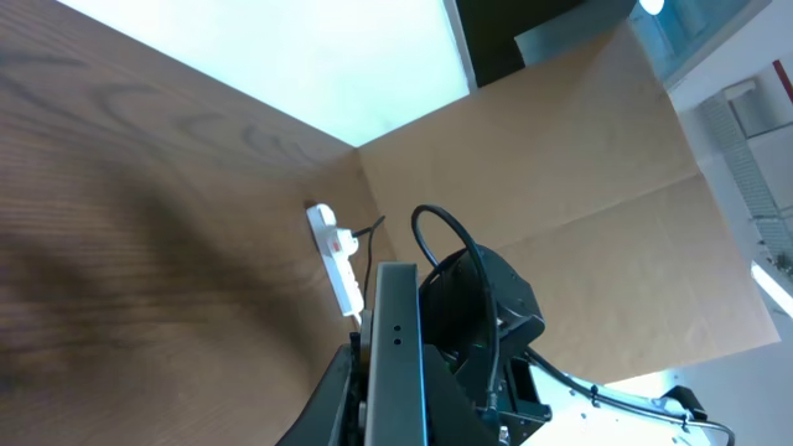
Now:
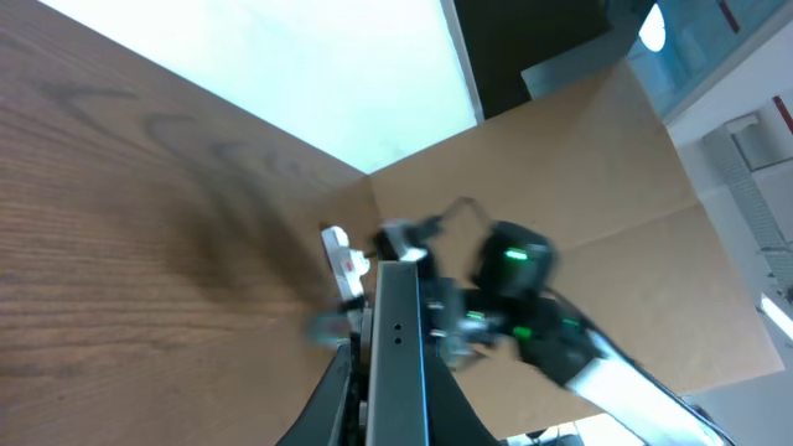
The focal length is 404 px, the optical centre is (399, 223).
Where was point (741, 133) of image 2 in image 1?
[738, 99]
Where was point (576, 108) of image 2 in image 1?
[574, 74]
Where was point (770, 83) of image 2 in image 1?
[769, 47]
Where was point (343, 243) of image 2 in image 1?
[330, 222]
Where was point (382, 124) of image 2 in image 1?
[368, 94]
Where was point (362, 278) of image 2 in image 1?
[351, 258]
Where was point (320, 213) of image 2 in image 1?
[303, 189]
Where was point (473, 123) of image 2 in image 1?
[466, 92]
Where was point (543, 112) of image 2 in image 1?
[539, 78]
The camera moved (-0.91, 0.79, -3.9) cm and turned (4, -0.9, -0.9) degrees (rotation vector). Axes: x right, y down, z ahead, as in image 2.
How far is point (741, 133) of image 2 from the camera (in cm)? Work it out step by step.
In image 1: (738, 99)
Lens distortion: small
Without the rotation = (738, 99) rotated by (-4, 0.9, 0.9) degrees = (744, 133)
Disparity in x = 744 - 741 = 3 px, too small to triangulate
Depth by eye ≈ 273.9 cm
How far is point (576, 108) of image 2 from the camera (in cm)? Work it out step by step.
In image 1: (574, 74)
Lens distortion: small
Without the rotation = (574, 74) rotated by (-4, 0.9, 0.9) degrees = (580, 107)
Disparity in x = 580 - 576 = 4 px, too small to triangulate
Depth by eye ≈ 103.2 cm
